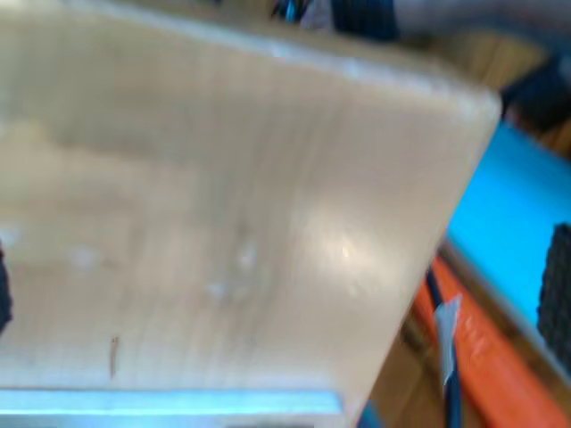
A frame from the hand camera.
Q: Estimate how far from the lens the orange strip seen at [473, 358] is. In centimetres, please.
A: 25.8 cm
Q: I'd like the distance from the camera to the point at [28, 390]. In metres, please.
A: 0.147 m
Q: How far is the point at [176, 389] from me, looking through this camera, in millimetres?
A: 161 mm
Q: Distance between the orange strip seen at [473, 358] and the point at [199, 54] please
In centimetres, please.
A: 20.4 cm
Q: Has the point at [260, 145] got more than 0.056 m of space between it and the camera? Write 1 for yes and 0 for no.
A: 1
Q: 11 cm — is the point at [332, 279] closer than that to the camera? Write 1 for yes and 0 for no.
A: 0
